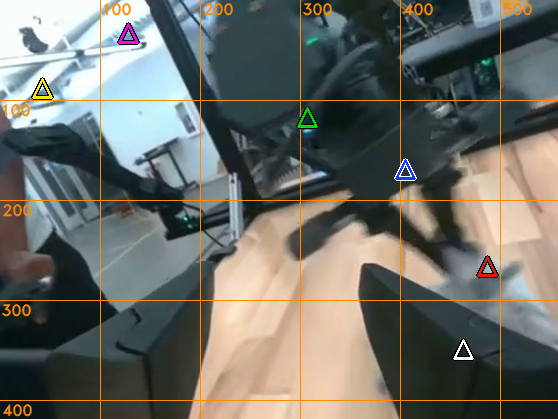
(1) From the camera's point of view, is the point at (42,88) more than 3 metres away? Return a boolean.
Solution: true
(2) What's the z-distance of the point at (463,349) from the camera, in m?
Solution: That's 0.065 metres.
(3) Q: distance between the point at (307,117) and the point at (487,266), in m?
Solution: roughly 0.159 metres
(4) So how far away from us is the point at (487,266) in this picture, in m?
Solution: It's 0.262 metres away.
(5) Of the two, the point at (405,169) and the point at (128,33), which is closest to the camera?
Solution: That would be the point at (405,169).
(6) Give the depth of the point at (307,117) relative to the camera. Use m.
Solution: 0.217 metres.
